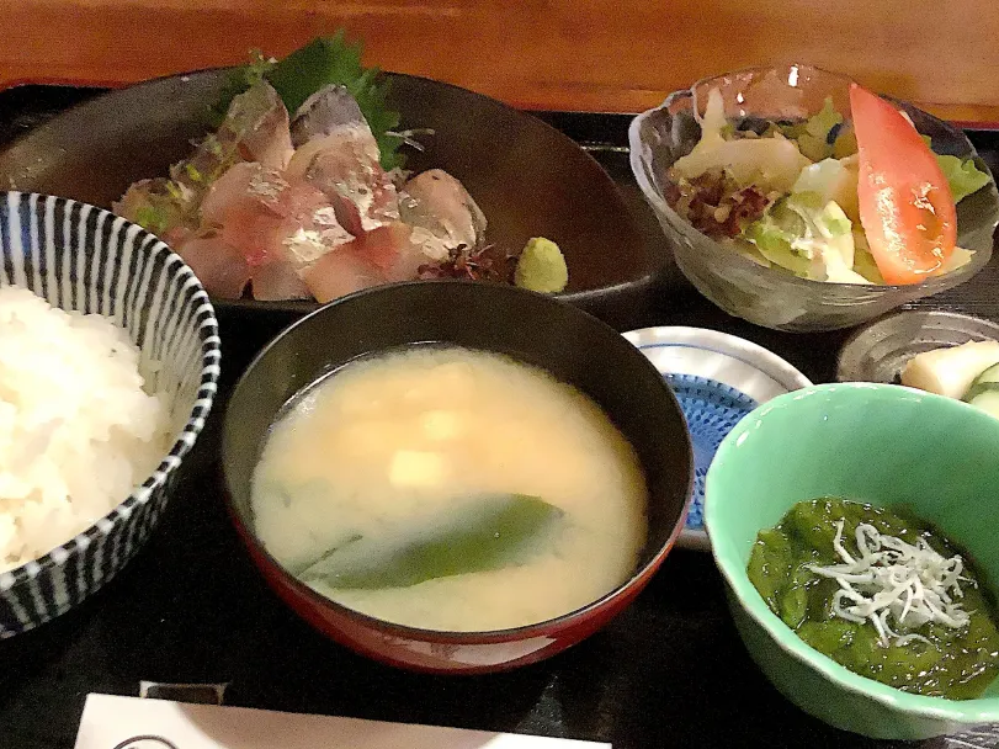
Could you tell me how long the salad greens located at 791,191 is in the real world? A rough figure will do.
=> 97mm
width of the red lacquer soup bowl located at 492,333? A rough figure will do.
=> 112mm
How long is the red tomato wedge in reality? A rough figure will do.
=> 62mm
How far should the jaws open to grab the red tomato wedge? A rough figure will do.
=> 27mm
